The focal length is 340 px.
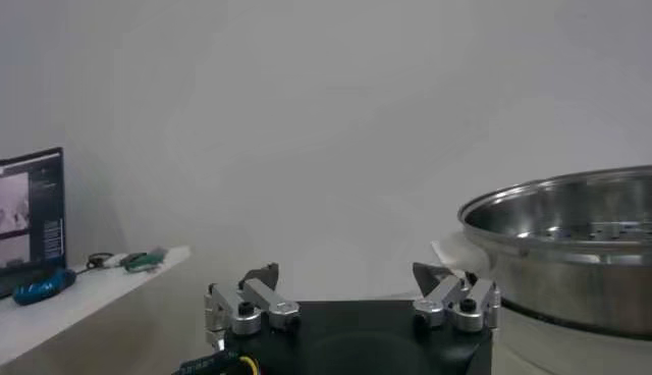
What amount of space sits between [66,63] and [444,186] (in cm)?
86.0

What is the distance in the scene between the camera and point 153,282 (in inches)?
30.60

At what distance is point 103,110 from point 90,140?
7.6cm

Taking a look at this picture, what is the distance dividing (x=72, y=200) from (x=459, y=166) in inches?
34.03

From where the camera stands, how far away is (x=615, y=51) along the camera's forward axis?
583 mm

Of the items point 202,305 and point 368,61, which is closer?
point 368,61

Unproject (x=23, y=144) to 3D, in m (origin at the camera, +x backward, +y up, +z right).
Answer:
(-0.773, 0.108, -0.712)

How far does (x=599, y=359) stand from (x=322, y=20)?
650 millimetres

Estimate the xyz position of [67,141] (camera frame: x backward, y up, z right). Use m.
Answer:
(-0.756, 0.113, -0.597)

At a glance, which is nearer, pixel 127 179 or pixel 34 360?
pixel 127 179

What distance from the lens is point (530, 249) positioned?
278 millimetres

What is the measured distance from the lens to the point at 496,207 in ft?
1.527

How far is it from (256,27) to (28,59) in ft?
1.761

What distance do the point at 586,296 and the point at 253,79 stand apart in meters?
0.637

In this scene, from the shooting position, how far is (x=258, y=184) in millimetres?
713

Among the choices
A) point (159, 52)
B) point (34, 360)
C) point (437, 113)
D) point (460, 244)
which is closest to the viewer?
point (460, 244)

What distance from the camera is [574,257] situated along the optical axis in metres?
0.253

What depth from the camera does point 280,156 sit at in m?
0.698

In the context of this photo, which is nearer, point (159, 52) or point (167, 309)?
point (159, 52)

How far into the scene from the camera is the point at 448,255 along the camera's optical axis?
354mm

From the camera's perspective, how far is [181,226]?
749 mm

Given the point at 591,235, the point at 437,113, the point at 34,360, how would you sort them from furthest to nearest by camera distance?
the point at 34,360
the point at 437,113
the point at 591,235

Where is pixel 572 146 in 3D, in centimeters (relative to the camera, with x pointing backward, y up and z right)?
(-61.6, 8.2, 45.2)
